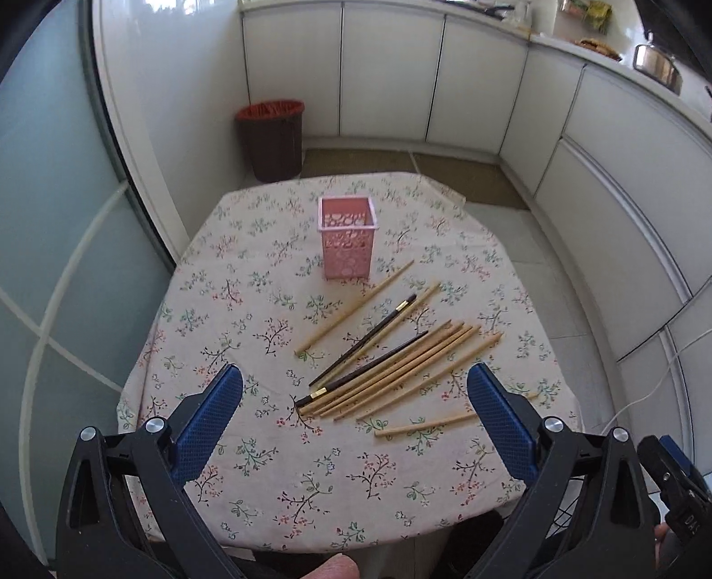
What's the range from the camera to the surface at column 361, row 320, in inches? Roughly 14.9 inches.
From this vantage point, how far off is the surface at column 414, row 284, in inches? That's 16.5 inches.
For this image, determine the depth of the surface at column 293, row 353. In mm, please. 344 millimetres or so.
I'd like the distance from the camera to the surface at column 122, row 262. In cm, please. Maybe 30.1 centimetres.
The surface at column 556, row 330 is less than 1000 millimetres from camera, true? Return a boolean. true
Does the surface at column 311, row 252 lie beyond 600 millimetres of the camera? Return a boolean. false
